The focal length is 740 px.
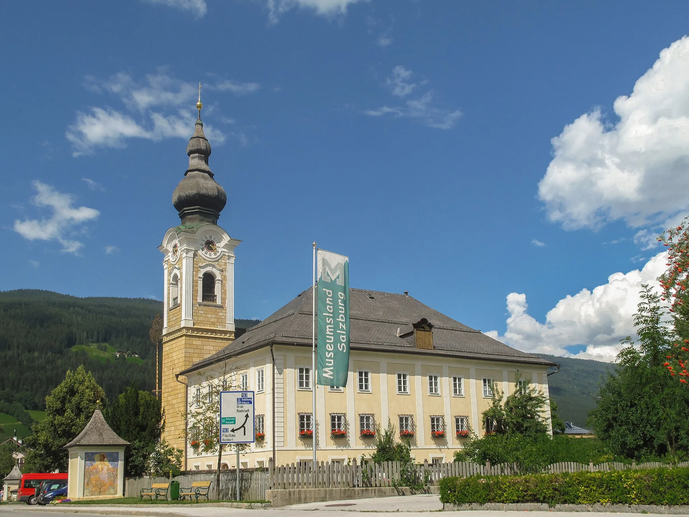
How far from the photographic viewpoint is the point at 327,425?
3856 centimetres

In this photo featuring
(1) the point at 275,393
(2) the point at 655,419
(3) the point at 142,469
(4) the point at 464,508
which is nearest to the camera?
(4) the point at 464,508

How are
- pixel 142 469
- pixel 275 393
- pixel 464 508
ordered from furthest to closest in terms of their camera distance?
pixel 142 469 → pixel 275 393 → pixel 464 508

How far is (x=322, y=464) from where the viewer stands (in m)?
26.8

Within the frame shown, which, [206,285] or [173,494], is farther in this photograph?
[206,285]

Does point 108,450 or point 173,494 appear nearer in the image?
point 173,494

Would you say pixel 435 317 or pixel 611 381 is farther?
pixel 435 317

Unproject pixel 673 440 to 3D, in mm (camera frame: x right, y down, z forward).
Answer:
(13733, 7586, 30984)

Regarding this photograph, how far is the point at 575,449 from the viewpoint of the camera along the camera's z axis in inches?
1215

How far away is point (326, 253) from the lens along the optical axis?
3039 centimetres

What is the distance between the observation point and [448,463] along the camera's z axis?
2833cm

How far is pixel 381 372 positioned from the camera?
4128cm

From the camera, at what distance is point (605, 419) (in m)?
31.3

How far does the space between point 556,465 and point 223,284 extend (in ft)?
96.9

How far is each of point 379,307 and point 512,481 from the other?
2987 cm

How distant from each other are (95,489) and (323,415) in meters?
12.3

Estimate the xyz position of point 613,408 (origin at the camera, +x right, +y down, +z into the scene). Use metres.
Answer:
(11.20, 6.23, 30.92)

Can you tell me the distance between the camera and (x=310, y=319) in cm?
4216

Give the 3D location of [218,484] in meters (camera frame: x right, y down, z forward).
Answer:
(-4.89, 8.78, 28.83)

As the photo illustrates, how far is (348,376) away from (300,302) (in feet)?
28.8

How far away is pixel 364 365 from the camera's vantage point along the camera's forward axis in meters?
40.8

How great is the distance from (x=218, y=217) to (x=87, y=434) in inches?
787

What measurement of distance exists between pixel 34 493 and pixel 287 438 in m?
19.7
